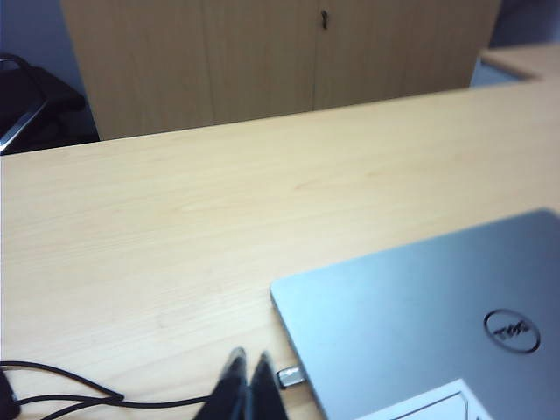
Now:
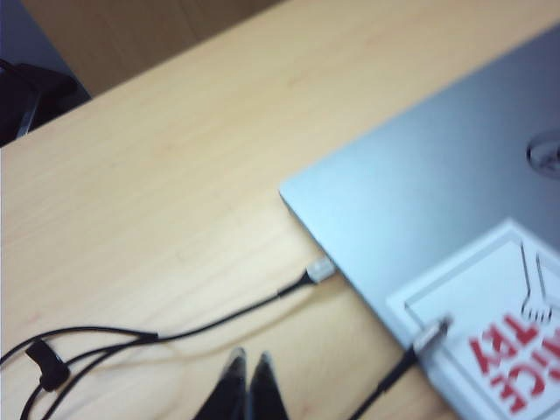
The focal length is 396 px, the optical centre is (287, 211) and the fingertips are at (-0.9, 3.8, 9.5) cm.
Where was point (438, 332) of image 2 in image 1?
out of view
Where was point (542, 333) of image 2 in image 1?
out of view
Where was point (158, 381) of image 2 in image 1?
out of view
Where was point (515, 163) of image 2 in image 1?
[475, 327]
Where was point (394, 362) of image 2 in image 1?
out of view
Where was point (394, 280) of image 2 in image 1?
[356, 406]
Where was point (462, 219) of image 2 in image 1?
[423, 365]
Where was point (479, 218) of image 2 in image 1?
[438, 368]
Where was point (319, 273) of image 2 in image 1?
[290, 380]
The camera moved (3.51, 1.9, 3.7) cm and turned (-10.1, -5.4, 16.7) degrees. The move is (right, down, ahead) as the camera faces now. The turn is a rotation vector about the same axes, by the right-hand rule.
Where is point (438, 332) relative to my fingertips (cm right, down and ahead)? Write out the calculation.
Match in image 1: out of view, so can't triangulate
Depth ≈ 19.9 cm
Right of the camera = (x − centre x) × depth ÷ focal length = (438 − 287) × 19.9 ÷ 396 = 7.6 cm
Down from the camera = (y − centre y) × depth ÷ focal length = (332 − 211) × 19.9 ÷ 396 = 6.1 cm
From the fingertips = (right, down, depth) − fingertips = (7.6, 6.1, 19.9) − (-0.9, 3.8, 9.5) = (8.5, 2.3, 10.4) cm
Would the fingertips close on that exact spot? no
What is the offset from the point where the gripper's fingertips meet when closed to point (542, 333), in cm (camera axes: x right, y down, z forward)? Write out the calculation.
Match in image 1: out of view, so can't triangulate
Depth ≈ 19.3 cm
Right of the camera = (x − centre x) × depth ÷ focal length = (542 − 287) × 19.3 ÷ 396 = 12.4 cm
Down from the camera = (y − centre y) × depth ÷ focal length = (333 − 211) × 19.3 ÷ 396 = 5.9 cm
From the fingertips = (right, down, depth) − fingertips = (12.4, 5.9, 19.3) − (-0.9, 3.8, 9.5) = (13.3, 2.1, 9.8) cm
Would the fingertips close on that exact spot? no
